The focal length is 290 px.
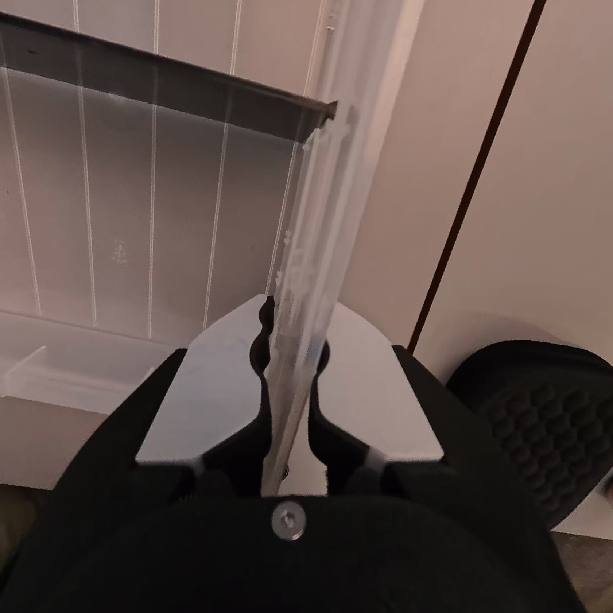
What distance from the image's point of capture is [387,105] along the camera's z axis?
6.6 cm

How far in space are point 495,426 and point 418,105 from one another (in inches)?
8.27

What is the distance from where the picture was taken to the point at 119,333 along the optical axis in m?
0.188

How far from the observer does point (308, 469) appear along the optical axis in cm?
23.6

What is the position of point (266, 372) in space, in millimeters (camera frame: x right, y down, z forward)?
(-19, 31, 136)

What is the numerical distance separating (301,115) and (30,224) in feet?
0.544

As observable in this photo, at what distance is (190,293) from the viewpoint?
179 millimetres

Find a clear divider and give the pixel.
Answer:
[170,68]

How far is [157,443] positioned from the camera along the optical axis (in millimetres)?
64

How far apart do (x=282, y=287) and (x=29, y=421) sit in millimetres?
234

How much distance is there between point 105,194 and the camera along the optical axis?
0.157 metres

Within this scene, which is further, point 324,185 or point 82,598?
point 324,185

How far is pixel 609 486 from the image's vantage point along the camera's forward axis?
0.280m

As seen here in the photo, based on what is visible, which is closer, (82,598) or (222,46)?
(82,598)

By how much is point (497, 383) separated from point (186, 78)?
0.784 feet

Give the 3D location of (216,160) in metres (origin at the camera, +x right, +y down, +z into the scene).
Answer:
(-0.047, -0.075, 0.152)

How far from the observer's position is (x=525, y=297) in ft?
0.638

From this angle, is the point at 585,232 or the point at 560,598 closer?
the point at 560,598
